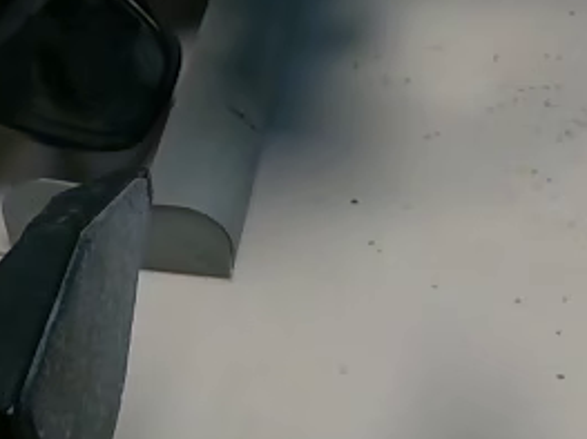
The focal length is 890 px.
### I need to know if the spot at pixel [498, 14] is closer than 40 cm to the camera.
yes

